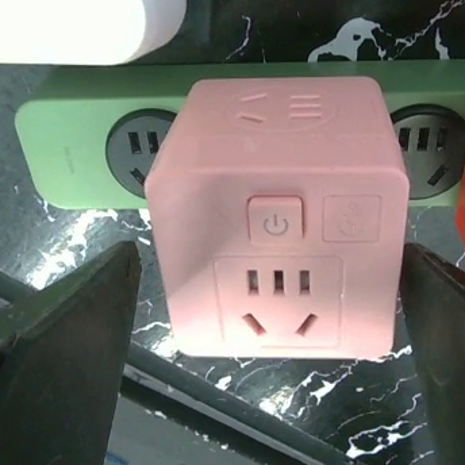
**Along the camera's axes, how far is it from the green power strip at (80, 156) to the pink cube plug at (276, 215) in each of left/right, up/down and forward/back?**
right by 6.8 cm; down by 1.7 cm; back by 6.3 cm

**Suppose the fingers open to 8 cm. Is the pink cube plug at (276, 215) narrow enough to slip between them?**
yes

